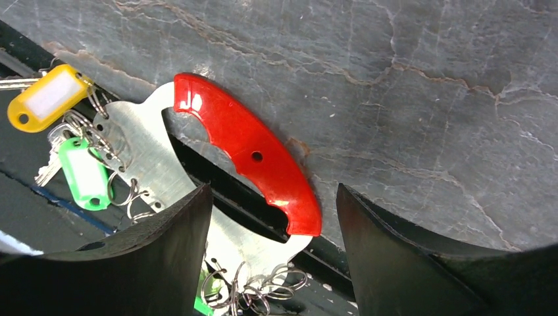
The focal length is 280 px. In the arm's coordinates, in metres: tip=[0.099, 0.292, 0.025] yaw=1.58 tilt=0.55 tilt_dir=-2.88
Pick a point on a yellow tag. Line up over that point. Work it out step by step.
Yellow tag: pixel (54, 93)
Spot straight below the gripper: (277, 183)
Gap right in the image ≈ -0.128 m
Gap up in the image ≈ 0.049 m
Image right, in the arm's axes = (cos(yaw), sin(yaw)) = (cos(1.58), sin(1.58)) = (-0.009, 1.000)
Image up, in the arm's axes = (-sin(yaw), cos(yaw)) = (-1.000, -0.009)
Move = gap right · image right + gap up · image up = -0.128 · (-0.009, 1.000) + 0.049 · (-1.000, -0.009) = (-0.048, -0.128) m
New position = tip + move = (0.099, 0.292) + (-0.048, -0.128) = (0.051, 0.164) m
Distance to move = √((-0.048)² + (-0.128)²) = 0.137 m
Lined up before moving (within 0.02 m)? 0.137 ≥ 0.02, so no
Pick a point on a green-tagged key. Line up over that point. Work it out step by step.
Green-tagged key: pixel (84, 169)
Spot straight below the gripper: (277, 183)
Gap right in the image ≈ -0.118 m
Gap up in the image ≈ 0.004 m
Image right, in the arm's axes = (cos(yaw), sin(yaw)) = (cos(1.58), sin(1.58)) = (-0.009, 1.000)
Image up, in the arm's axes = (-sin(yaw), cos(yaw)) = (-1.000, -0.009)
Move = gap right · image right + gap up · image up = -0.118 · (-0.009, 1.000) + 0.004 · (-1.000, -0.009) = (-0.003, -0.118) m
New position = tip + move = (0.099, 0.292) + (-0.003, -0.118) = (0.096, 0.174) m
Distance to move = √((-0.003)² + (-0.118)²) = 0.118 m
Lined up before moving (within 0.02 m)? 0.118 ≥ 0.02, so no
